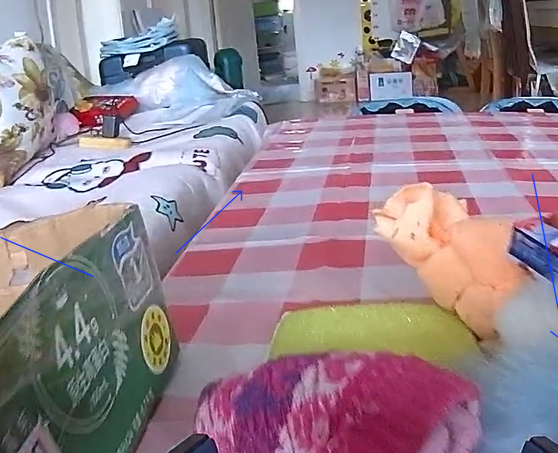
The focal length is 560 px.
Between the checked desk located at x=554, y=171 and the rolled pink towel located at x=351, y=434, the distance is 20.5 inches.
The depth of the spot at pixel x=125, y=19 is 112.7 inches.
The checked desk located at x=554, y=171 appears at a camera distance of 23.0 inches.
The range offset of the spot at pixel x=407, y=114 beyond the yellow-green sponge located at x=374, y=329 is 26.6 inches.
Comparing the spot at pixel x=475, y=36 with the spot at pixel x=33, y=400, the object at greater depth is the spot at pixel x=475, y=36.
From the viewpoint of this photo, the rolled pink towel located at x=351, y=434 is 6.9 inches away.
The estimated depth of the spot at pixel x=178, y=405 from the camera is 11.2 inches.
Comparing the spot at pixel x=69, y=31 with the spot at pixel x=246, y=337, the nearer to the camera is the spot at pixel x=246, y=337.
